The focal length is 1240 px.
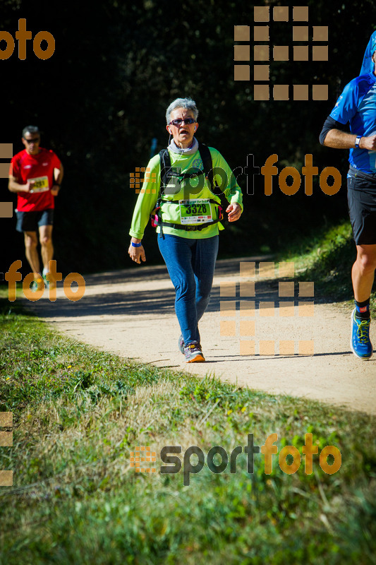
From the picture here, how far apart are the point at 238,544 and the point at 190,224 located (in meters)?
5.06

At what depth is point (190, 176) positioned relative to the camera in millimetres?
9719

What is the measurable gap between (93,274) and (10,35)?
6331mm

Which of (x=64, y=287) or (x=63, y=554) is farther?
(x=64, y=287)

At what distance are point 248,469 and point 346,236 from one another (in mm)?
13980

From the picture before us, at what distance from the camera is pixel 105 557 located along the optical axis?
17.3 ft

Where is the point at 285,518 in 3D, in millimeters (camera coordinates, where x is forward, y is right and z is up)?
(5125, 402, -970)

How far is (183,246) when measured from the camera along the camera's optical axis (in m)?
9.87

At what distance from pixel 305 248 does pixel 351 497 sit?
17755mm

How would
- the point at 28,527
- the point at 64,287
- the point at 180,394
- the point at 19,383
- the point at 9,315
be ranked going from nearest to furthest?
the point at 28,527, the point at 180,394, the point at 19,383, the point at 9,315, the point at 64,287

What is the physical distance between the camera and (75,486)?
692 centimetres

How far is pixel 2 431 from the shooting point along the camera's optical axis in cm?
872

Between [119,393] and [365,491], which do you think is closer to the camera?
[365,491]

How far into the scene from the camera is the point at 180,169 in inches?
382

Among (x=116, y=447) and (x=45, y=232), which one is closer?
(x=116, y=447)

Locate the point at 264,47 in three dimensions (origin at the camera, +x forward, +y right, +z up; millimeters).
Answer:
(39531, 2424, 7462)

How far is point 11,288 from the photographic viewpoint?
24.6 m

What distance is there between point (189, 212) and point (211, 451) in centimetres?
364

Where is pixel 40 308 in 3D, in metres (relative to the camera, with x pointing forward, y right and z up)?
(18.36, -2.18, -0.39)

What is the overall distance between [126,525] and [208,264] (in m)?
4.76

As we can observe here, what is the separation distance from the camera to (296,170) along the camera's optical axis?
43500mm

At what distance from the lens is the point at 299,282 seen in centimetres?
1841

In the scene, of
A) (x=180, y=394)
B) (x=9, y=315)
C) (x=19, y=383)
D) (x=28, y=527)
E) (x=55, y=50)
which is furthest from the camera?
(x=55, y=50)
